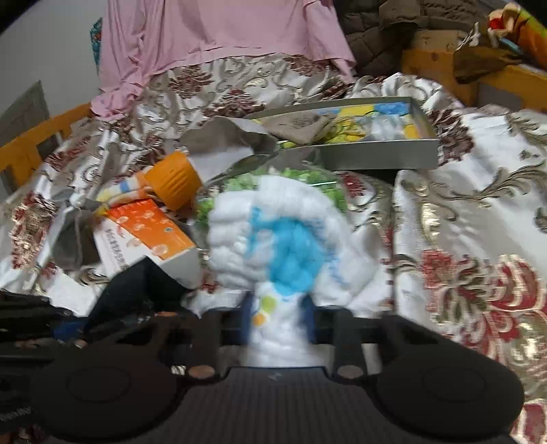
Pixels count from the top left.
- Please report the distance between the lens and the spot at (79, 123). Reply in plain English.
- I'd estimate 24.9 inches.
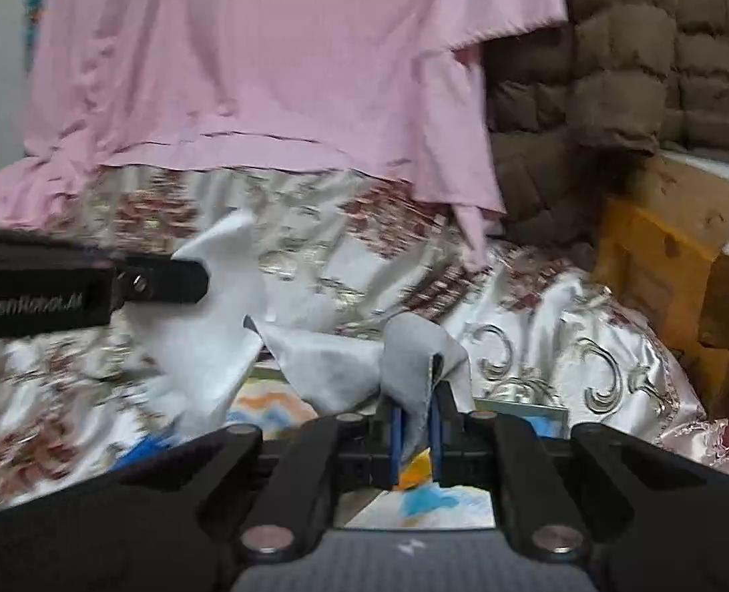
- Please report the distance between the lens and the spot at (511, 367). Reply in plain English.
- I'd estimate 18.9 inches.
